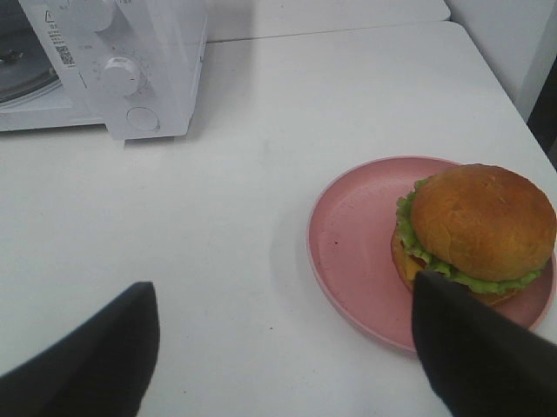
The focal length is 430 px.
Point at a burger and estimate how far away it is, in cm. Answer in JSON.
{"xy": [476, 223], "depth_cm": 31.0}
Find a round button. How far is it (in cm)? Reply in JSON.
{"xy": [142, 117], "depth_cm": 50.9}
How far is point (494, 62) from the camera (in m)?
0.593
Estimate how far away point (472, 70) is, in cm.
60.5
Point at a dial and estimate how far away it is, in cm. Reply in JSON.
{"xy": [123, 77], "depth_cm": 44.9}
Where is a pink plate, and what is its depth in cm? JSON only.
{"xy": [351, 226], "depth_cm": 43.1}
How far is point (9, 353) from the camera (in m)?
0.374
